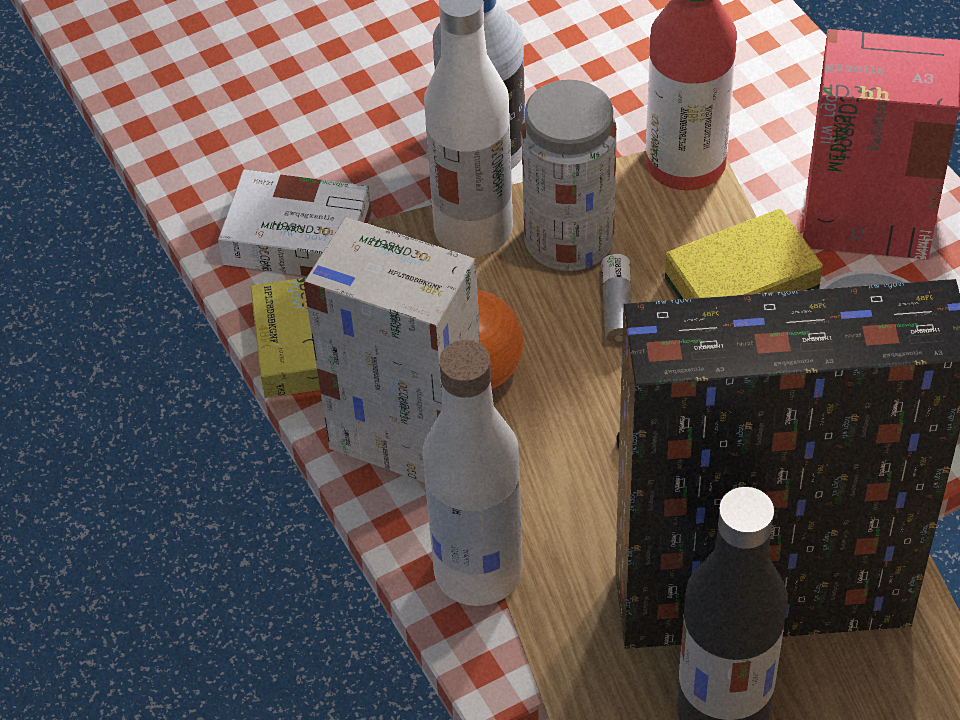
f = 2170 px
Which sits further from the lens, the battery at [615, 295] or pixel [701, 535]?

the battery at [615, 295]

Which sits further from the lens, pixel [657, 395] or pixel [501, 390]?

pixel [501, 390]

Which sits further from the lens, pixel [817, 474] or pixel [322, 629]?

pixel [322, 629]

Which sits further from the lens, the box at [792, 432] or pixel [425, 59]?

pixel [425, 59]

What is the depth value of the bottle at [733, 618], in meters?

approx. 1.25 m

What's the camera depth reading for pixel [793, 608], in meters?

approx. 1.39 m

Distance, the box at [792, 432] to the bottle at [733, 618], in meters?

approx. 0.11 m

